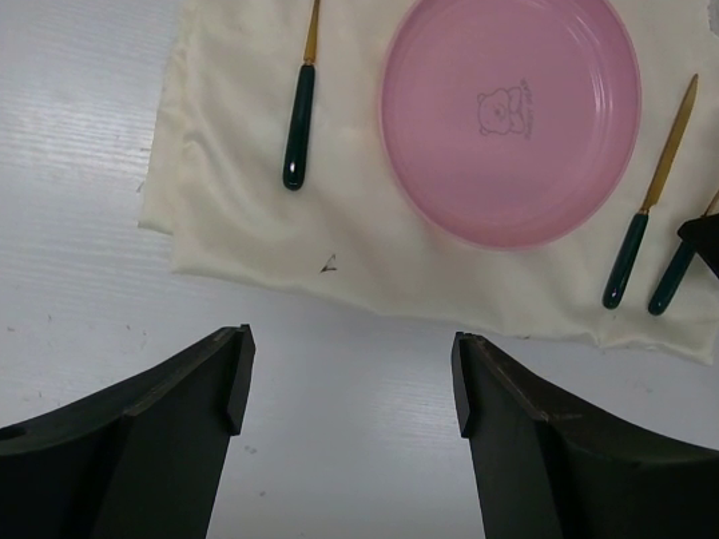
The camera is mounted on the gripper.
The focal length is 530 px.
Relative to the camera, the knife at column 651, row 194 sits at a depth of 422 mm.
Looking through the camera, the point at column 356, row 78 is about 368 mm away.
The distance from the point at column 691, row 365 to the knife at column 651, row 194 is 167 mm.
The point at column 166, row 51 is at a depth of 348 mm.
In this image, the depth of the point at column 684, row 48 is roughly 406 mm.
